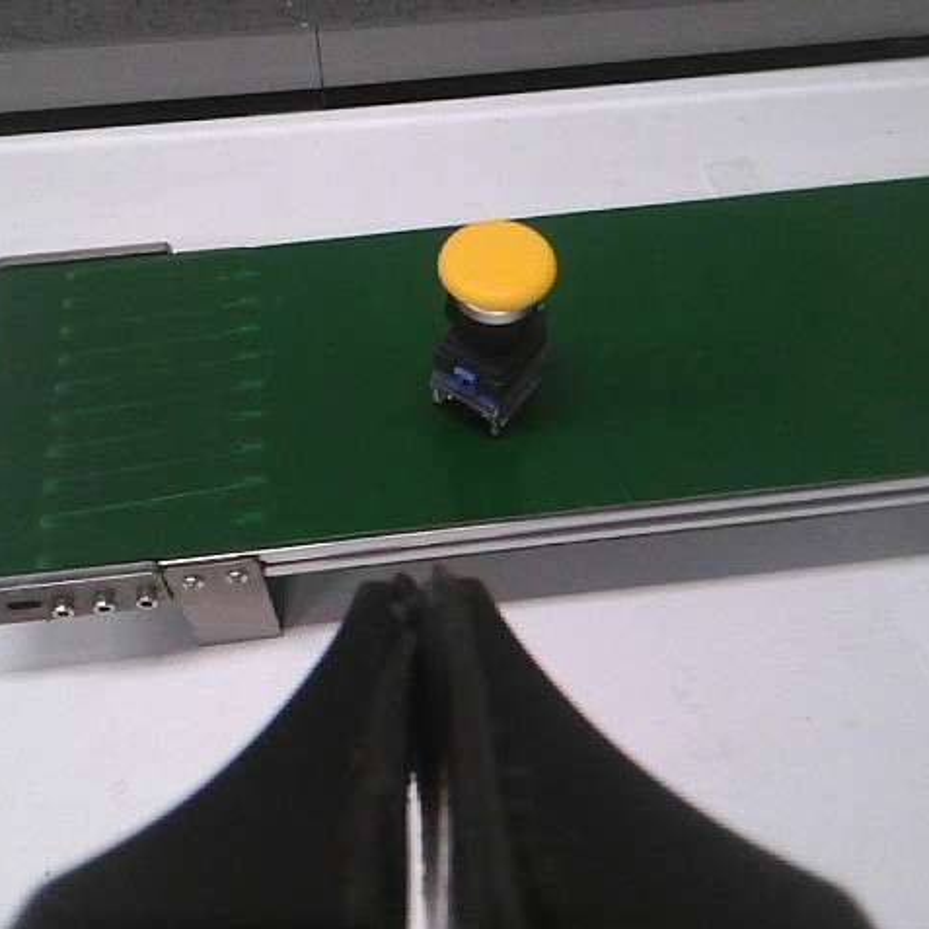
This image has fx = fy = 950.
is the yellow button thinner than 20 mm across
No.
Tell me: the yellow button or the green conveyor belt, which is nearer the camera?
yellow button
